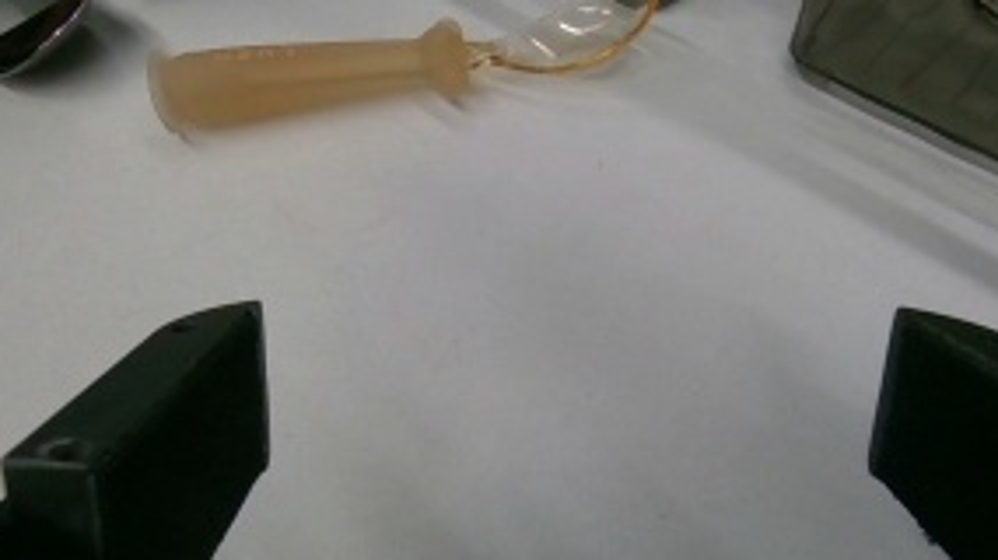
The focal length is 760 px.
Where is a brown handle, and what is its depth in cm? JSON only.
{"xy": [232, 85], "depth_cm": 19.0}
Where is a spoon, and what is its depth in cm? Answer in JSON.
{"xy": [22, 47], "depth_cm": 21.5}
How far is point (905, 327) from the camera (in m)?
0.090
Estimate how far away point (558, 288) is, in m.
0.160
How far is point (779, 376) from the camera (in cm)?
14.4
